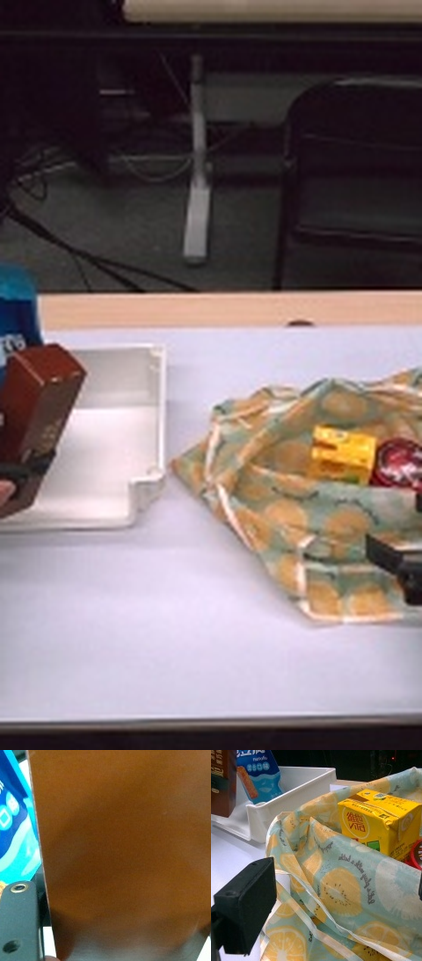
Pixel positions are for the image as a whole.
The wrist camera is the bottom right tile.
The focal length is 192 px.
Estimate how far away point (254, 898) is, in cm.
7.2
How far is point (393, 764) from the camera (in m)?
1.93
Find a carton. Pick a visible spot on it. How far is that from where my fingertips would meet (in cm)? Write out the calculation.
Where the fingertips would meet: at (346, 866), depth ~ 11.2 cm
Carton: at (378, 823), depth ~ 14.8 cm
Forward = object depth - fingertip depth = 14.8 - 11.2 = 3.6 cm
Right of the fingertips ~ 2.8 cm
Down from the fingertips ~ -3.1 cm
Straight-line distance = sqrt(forward**2 + right**2 + down**2) = sqrt(3.6**2 + 2.8**2 + (-3.1)**2) = 5.5 cm
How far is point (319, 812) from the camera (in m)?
0.24
